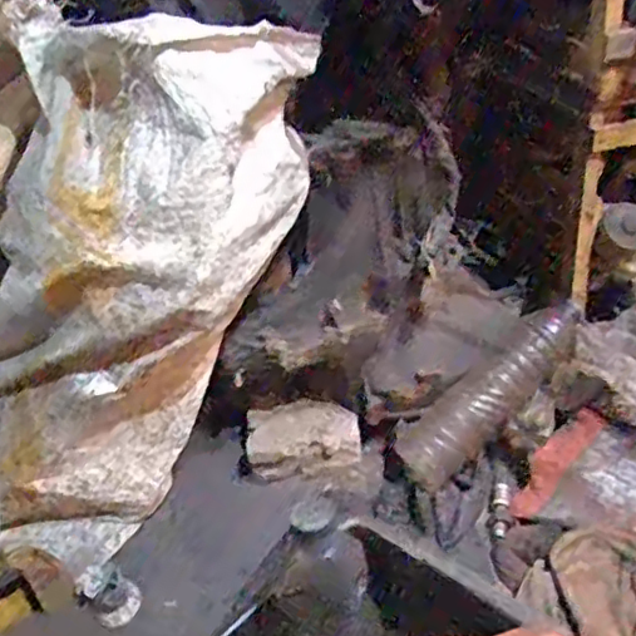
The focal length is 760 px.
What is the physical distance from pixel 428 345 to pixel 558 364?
173 millimetres

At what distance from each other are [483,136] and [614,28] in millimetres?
200

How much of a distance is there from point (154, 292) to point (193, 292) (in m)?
0.04

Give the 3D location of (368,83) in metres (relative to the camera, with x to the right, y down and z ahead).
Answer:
(0.060, -0.278, 0.899)

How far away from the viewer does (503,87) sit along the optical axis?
907mm

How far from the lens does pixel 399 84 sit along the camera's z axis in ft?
3.02

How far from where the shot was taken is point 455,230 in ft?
3.64

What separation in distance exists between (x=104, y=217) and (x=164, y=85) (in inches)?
5.47

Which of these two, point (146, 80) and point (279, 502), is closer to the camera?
point (146, 80)

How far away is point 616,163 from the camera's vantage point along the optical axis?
103.0 centimetres

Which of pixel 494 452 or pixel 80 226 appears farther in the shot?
pixel 494 452

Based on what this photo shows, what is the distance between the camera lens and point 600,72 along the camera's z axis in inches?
36.87

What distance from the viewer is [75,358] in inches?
33.37

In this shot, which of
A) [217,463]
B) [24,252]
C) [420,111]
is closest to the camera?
[24,252]

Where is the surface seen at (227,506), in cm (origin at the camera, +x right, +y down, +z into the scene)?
(-12.8, 26.7, 107.6)

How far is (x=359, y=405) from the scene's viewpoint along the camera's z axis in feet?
3.50

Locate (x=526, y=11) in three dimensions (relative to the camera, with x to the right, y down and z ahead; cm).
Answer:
(23.1, -34.0, 84.0)

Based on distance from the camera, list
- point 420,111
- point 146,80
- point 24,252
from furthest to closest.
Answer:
point 420,111 > point 24,252 > point 146,80

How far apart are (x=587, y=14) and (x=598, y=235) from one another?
313 mm

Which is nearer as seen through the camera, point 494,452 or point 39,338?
point 39,338

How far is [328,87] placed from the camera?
0.91m

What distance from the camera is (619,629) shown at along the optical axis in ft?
2.65

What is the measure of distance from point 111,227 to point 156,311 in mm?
101
